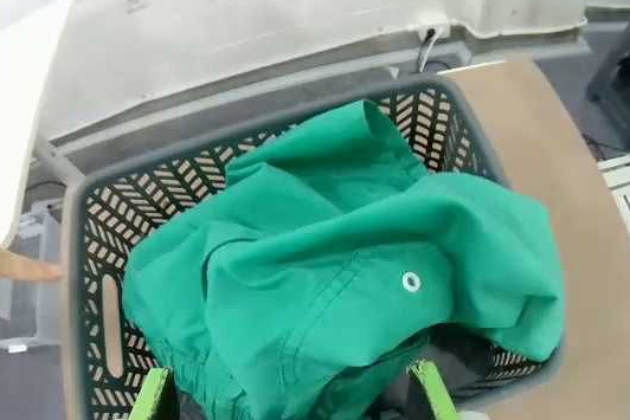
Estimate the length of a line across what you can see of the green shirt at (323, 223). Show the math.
True span ≈ 18.7 cm
Opposite edges: (293, 129), (378, 394)
Span in pixels = √((378 - 293)² + (394 - 129)²) = 278 px
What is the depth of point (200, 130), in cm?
164.9
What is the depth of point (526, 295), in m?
0.19
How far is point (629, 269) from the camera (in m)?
0.31
